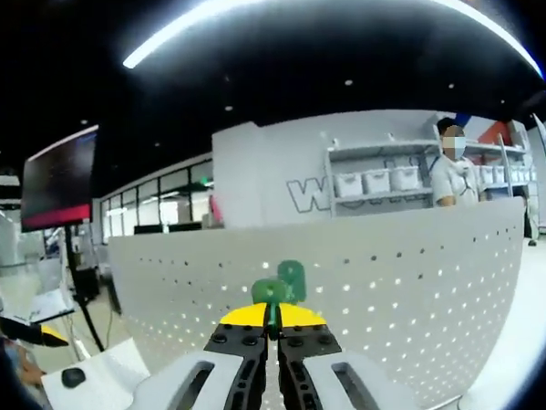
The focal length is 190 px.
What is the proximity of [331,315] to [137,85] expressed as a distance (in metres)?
2.82

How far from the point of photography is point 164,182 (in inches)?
164.35

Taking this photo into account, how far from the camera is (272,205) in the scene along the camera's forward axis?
2870 millimetres

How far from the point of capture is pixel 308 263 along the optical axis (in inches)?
6.70

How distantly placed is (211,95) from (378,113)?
2.46 metres

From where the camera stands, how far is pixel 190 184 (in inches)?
154.22

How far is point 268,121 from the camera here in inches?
116.04

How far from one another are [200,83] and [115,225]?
201.64 inches

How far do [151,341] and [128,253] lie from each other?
176mm

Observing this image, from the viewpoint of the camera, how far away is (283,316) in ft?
0.30

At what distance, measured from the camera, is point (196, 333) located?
0.681 ft

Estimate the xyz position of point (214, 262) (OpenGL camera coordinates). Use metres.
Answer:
(-0.064, -0.063, -0.198)

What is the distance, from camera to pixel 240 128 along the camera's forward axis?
2901mm

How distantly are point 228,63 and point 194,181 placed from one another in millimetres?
2699

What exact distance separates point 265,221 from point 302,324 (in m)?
2.71

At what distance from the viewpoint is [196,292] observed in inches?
8.11

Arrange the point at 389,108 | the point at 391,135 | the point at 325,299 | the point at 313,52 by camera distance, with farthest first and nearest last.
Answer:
the point at 389,108 > the point at 391,135 > the point at 313,52 > the point at 325,299

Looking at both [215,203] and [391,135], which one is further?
[215,203]

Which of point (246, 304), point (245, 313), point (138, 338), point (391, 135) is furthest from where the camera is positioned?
point (391, 135)

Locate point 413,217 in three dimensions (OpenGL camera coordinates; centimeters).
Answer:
(12.9, -1.0, -14.4)

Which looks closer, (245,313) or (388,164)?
(245,313)

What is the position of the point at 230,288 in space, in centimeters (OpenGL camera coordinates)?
(-4.7, -9.0, -19.2)

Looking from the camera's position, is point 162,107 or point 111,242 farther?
point 162,107
